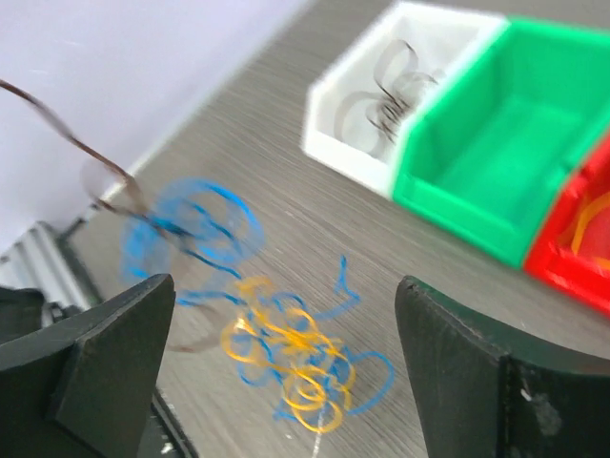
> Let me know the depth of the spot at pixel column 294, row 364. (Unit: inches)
It's 14.0 inches away.
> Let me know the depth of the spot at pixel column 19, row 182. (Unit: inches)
It's 22.9 inches away.
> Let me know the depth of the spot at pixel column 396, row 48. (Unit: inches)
It's 17.7 inches away.
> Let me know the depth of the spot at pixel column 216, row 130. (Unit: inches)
It's 22.6 inches away.
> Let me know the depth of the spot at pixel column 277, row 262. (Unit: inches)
It's 16.4 inches away.
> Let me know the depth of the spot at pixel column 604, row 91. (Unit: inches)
It's 13.4 inches away.
